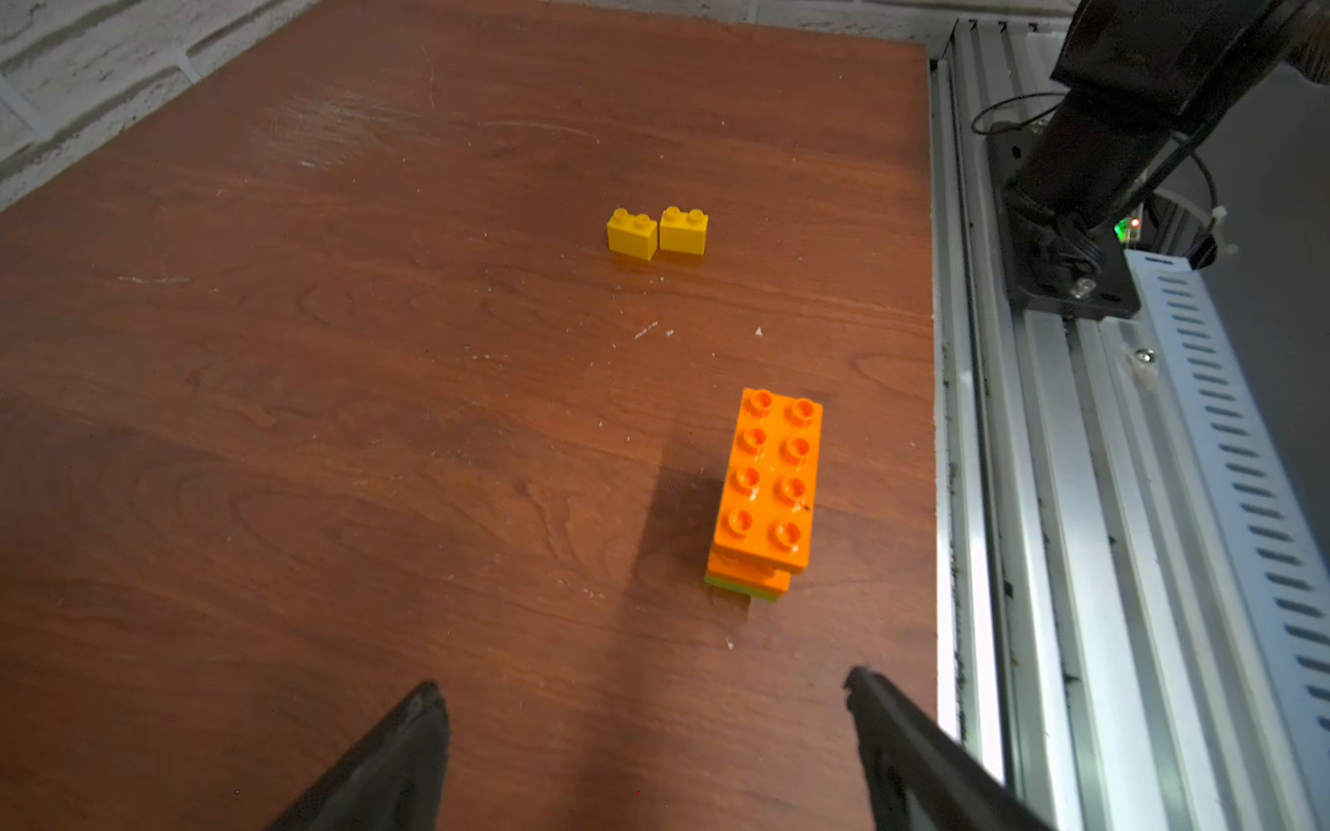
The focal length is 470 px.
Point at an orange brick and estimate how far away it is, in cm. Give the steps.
Location: (764, 523)
Edges: (757, 566), (791, 398)
Size in pixels = √((791 − 757)² + (566 − 398)²) = 171 px
Actual size ≈ 6.5 cm
Distance from the camera = focal length × actual size / size in pixels = 470 × 6.5 / 171 = 17.9 cm
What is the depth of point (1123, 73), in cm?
25.4
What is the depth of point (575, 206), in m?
0.35
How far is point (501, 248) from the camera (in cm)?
33.1
